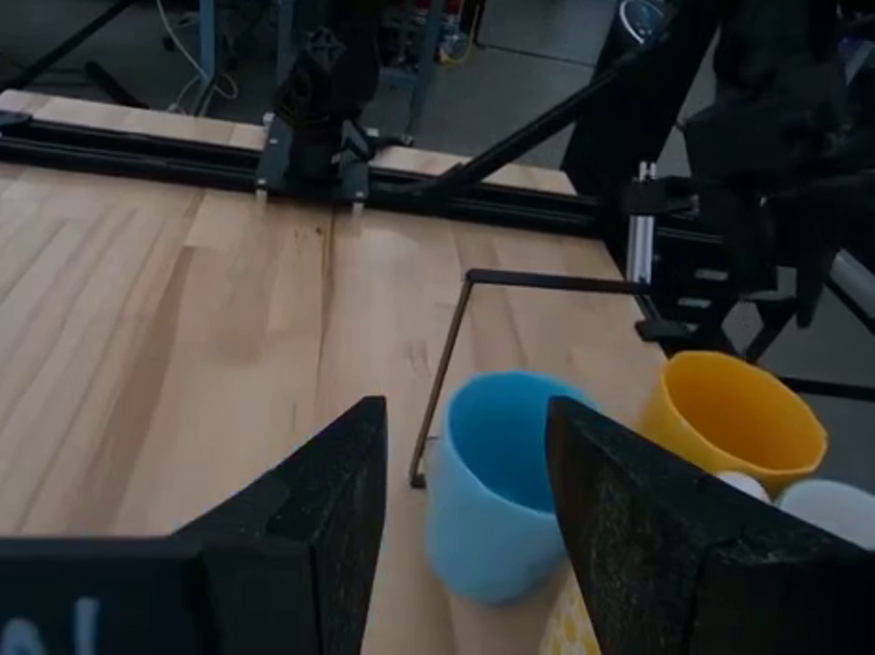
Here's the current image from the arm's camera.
Input: What's the distance between the gripper's fingertips and the yellow mug seen at (726, 415)?
[a] 15.1 cm
[b] 63.9 cm
[c] 31.1 cm
Output: c
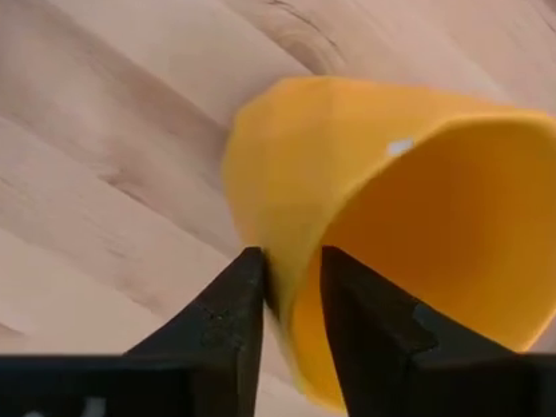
Input: What's the distance between the gripper's fingertips and the orange-yellow mug seen at (432, 179)?
[a] 6.3 cm
[b] 10.7 cm
[c] 18.2 cm
[d] 3.7 cm
Output: a
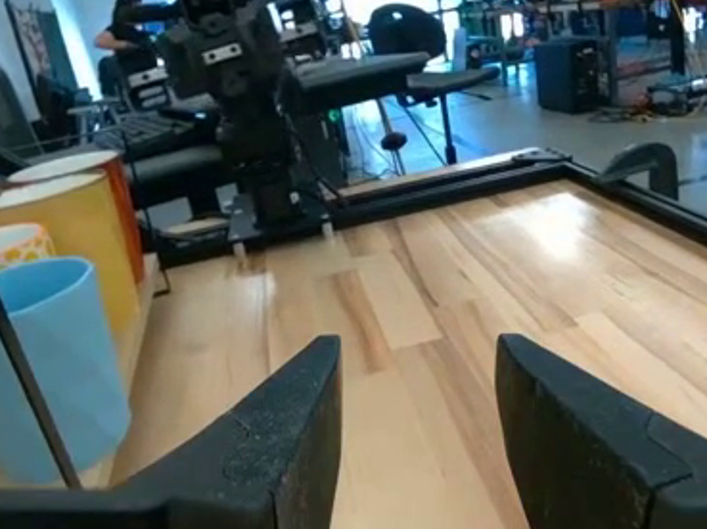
Input: What's the distance between the gripper's fingertips and the blue mug seen at (85, 384)?
[a] 7.6 cm
[b] 14.1 cm
[c] 26.0 cm
Output: c
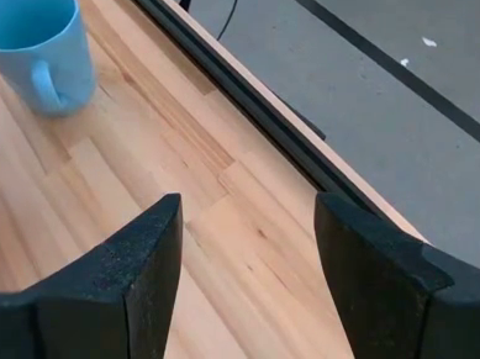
Input: What's the distance between the gripper's fingertips and the blue mug seen at (25, 19)?
[a] 34.8 cm
[b] 60.9 cm
[c] 19.8 cm
Output: a
